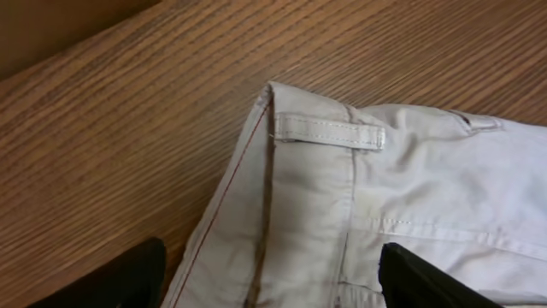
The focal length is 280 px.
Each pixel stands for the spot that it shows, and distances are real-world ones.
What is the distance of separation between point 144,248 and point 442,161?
13.7 cm

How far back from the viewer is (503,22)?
180 millimetres

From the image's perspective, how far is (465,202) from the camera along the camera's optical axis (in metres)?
0.14

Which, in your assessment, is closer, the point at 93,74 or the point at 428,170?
the point at 428,170

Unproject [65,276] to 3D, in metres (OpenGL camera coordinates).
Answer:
(-0.118, -0.069, -0.155)

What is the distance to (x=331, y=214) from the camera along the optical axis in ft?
0.45

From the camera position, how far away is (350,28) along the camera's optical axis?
17.9 centimetres

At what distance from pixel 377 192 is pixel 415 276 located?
2.69 inches

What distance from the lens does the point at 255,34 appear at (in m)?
0.18

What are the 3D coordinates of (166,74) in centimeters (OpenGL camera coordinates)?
(-6.8, 5.1, -17.4)

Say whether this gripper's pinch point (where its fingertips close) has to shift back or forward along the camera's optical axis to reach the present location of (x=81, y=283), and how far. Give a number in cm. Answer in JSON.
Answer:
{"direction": "back", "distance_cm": 3.3}

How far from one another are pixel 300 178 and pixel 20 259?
165 millimetres

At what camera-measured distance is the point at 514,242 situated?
0.14 meters

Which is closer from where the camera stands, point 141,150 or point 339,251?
point 339,251

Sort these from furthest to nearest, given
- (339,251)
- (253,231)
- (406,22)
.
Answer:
(406,22), (253,231), (339,251)

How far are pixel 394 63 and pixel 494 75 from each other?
0.209ft

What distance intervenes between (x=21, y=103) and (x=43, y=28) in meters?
0.05

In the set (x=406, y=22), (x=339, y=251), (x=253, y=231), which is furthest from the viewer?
(x=406, y=22)

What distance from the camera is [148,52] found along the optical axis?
17.6 centimetres

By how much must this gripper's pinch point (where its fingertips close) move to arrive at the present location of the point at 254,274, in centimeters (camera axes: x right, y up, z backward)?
(-1.0, -3.3, -6.0)

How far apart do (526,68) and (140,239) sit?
0.849ft

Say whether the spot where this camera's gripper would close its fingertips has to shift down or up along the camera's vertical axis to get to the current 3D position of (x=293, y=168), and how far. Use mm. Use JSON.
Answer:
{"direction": "up", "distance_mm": 27}

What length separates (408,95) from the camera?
0.17m

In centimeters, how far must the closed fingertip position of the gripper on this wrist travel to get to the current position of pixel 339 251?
5.6

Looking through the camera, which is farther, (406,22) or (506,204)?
(406,22)

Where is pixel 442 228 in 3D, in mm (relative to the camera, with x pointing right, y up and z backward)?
(85, -37, -139)

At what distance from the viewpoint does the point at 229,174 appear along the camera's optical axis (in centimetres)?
16.3
